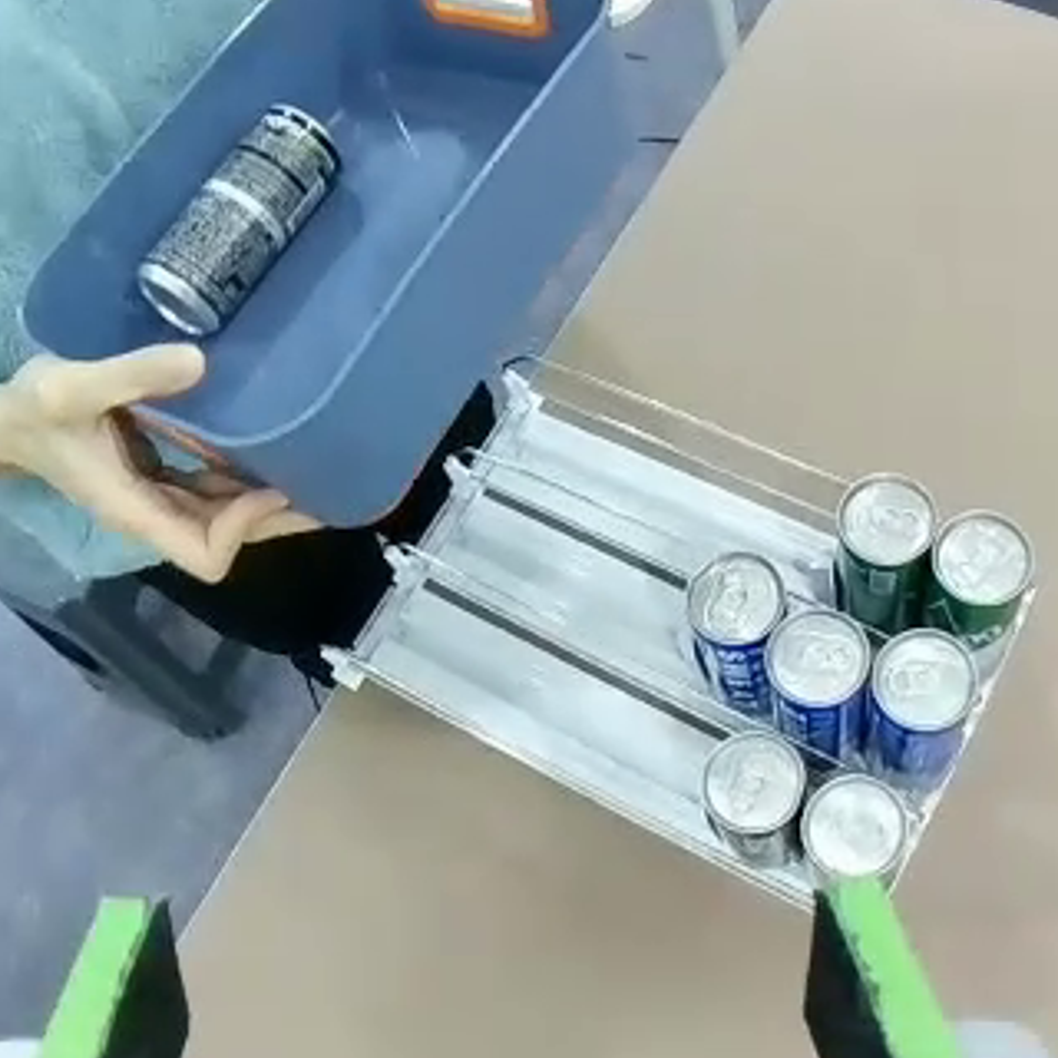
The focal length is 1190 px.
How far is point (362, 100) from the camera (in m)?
0.63
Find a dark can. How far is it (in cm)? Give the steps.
Location: (252, 203)
Edge pixels: (202, 189), (280, 251)
Size in pixels = √((280 − 202)² + (251 − 189)²) = 100 px
Physical size ≈ 5.0 cm
Depth = focal length × physical size ÷ size in pixels = 1190 × 5.0 ÷ 100 = 59.5 cm
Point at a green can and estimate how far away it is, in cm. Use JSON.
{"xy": [980, 550], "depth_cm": 56.6}
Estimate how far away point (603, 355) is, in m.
0.84
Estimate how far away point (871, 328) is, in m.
0.80
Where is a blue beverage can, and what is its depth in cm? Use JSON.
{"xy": [738, 596], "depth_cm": 59.4}
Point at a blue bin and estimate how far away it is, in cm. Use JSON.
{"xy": [461, 71], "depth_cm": 61.4}
